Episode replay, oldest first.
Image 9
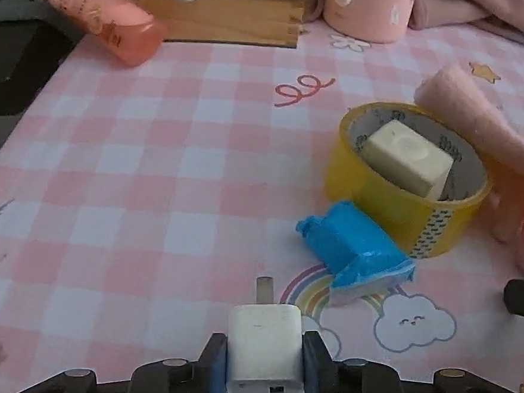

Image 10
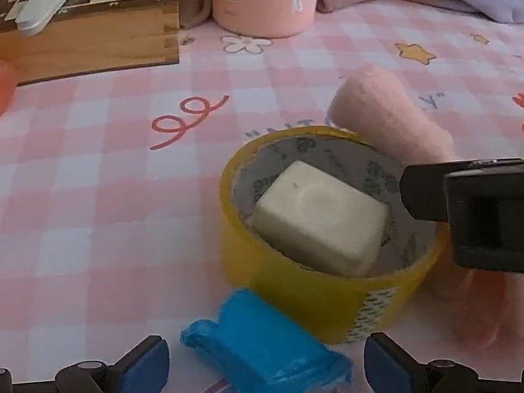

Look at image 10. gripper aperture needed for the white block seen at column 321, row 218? 1.7 in
